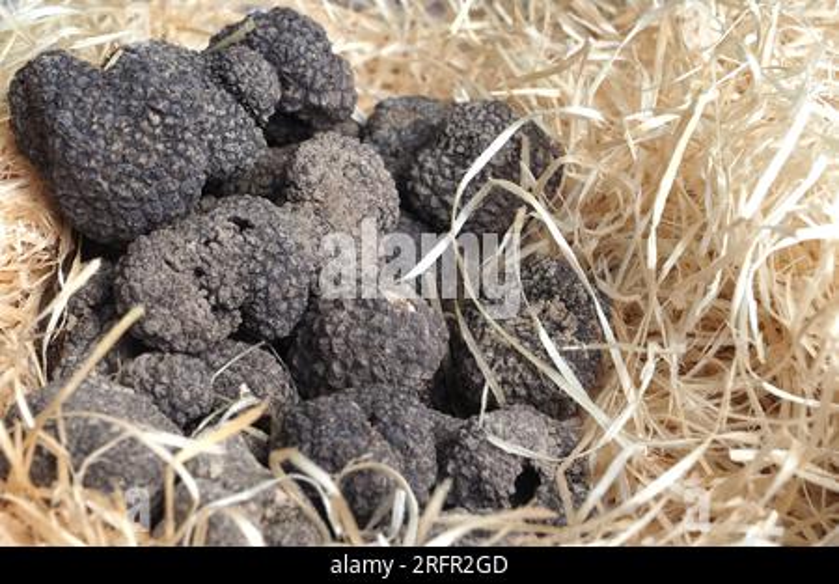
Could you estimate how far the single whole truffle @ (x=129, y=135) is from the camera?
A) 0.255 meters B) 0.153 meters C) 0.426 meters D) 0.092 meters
C) 0.426 meters
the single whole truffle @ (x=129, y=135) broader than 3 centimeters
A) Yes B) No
A) Yes
